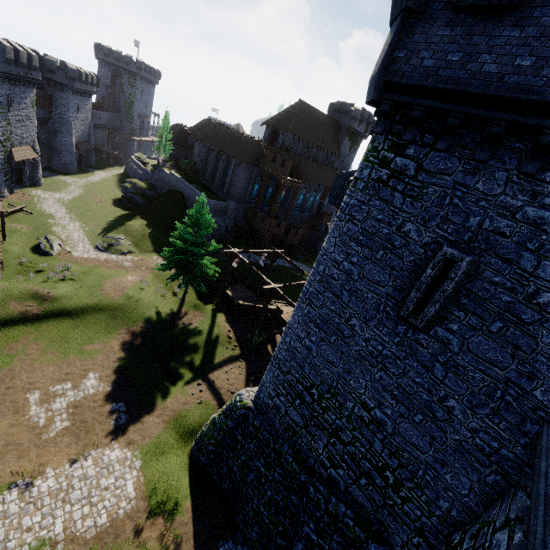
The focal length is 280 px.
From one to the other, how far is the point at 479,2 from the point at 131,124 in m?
85.5

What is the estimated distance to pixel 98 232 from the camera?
3594cm

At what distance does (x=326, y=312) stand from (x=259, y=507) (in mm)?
9799

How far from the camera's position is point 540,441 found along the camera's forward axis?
6105 millimetres

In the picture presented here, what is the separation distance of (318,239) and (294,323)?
155 ft

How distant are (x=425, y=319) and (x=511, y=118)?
5110mm

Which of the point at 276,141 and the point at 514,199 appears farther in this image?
the point at 276,141

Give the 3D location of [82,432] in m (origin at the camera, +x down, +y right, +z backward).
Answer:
(8.74, -10.65, -15.24)

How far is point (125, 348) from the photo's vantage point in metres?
21.4

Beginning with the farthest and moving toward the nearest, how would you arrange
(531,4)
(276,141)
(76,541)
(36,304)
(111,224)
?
(276,141) > (111,224) > (36,304) > (76,541) > (531,4)

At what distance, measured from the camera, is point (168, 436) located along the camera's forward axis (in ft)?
53.8

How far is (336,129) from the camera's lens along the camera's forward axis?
54.2 meters

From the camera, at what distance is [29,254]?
89.6 ft

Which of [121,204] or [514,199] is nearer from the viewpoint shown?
[514,199]

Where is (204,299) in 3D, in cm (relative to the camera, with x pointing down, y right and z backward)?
(262, -759, -2942)

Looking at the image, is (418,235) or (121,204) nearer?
(418,235)

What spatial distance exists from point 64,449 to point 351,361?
51.0 ft

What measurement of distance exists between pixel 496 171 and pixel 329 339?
23.0 feet

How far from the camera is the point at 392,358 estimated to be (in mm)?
8742

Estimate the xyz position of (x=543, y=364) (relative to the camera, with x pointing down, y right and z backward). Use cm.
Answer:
(205, 613, -627)

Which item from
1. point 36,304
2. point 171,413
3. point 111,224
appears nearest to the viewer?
point 171,413

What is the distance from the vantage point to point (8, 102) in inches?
1309

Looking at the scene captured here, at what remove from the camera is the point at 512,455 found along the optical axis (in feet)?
22.2
